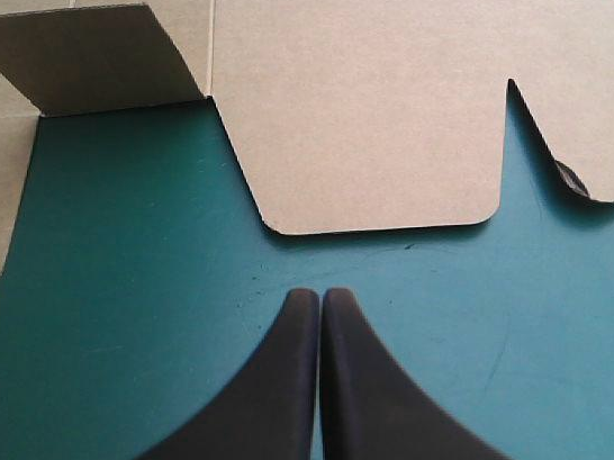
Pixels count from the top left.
1. To get my fingers lined up with the lid near column 404, row 73, which way and how far do I move sideways? Measure in mm. Roughly is fine. Reply in plain English.
Close to 55mm right.
2. Give the vertical distance between the gripper's pointing direction and the lid near column 404, row 73 in the hand-mounted camera view. Measure in mm. Roughly is fine. Reply in plain English.
It's 14mm up.
3. The lid near column 404, row 73 — how far ahead of the fingertips along the approach axis? Measure in mm. Roughly is fine. Reply in plain English.
246mm along the approach axis.
